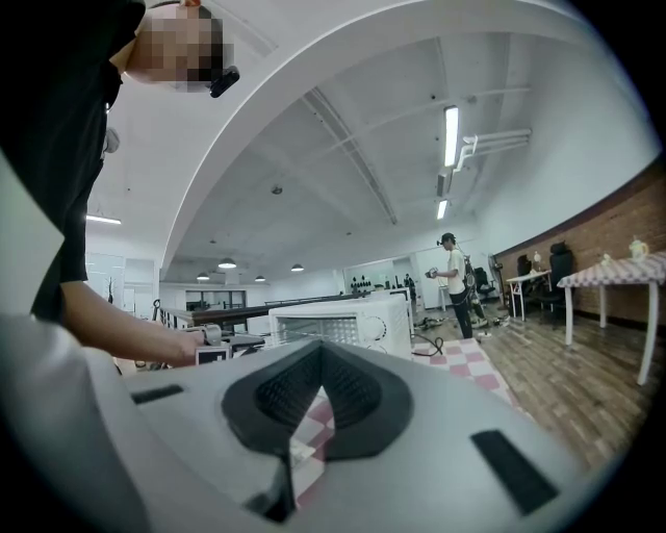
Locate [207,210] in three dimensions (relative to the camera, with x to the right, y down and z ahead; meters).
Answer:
(-3.240, -1.514, 3.603)

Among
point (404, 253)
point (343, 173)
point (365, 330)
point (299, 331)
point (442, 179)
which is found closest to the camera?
point (365, 330)

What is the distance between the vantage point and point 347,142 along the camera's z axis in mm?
2204

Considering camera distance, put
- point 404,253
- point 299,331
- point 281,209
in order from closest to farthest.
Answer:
point 299,331, point 281,209, point 404,253

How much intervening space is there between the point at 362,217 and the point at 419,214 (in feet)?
7.17

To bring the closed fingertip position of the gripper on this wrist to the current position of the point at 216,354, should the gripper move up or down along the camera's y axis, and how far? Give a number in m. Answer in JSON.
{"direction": "down", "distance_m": 0.082}

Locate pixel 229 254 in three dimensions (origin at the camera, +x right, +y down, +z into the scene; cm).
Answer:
(-423.0, -49.5, 630.4)

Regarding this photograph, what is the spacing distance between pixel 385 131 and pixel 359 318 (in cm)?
303.8

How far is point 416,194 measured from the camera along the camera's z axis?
3.87 meters

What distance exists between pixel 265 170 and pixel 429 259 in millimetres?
5538

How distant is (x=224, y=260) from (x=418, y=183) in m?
5.83

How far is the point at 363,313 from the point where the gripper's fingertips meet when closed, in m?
0.26

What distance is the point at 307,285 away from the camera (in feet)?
19.59

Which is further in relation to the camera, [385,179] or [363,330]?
[385,179]

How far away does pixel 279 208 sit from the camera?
165.44 inches

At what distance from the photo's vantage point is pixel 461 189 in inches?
126.41

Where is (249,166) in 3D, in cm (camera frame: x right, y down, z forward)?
(-148.3, -194.5, 258.7)

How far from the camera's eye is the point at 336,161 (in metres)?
2.81

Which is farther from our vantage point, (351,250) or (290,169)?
(351,250)

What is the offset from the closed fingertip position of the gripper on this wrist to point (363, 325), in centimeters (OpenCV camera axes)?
(9.3, 8.1, 22.9)

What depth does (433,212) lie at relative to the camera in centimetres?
493.7

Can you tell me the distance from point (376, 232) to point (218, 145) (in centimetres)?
563.6

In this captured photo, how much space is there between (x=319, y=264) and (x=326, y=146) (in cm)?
437.5

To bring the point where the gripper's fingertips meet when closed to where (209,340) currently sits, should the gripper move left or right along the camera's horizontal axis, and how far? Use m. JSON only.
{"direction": "left", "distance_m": 0.197}

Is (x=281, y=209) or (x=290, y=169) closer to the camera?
(x=290, y=169)

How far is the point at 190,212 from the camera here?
61.01 inches

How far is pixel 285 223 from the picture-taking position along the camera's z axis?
16.760 feet
